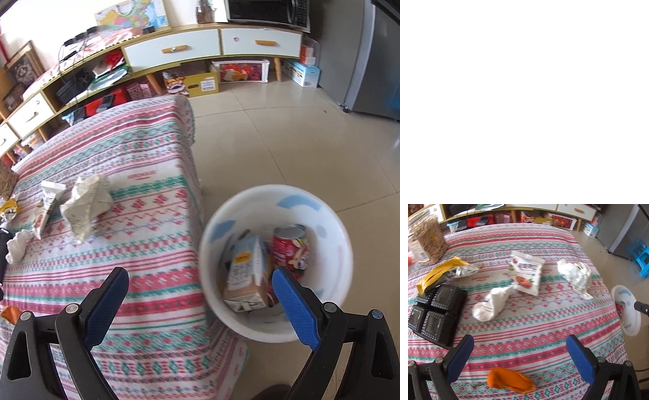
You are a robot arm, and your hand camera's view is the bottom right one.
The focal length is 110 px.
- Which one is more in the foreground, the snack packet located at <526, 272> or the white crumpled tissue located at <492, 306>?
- The nearer one is the white crumpled tissue.
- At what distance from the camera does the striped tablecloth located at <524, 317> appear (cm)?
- The camera is 19.7 centimetres from the striped tablecloth located at <524, 317>.
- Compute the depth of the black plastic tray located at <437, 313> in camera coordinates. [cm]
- The camera is 13.6 centimetres from the black plastic tray located at <437, 313>.
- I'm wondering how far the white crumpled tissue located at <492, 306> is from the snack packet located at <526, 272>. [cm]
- Around 10.8 centimetres.
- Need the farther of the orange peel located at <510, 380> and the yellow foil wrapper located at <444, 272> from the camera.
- I'd go with the yellow foil wrapper.
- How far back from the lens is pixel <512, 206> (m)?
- I'd say 0.704 metres.
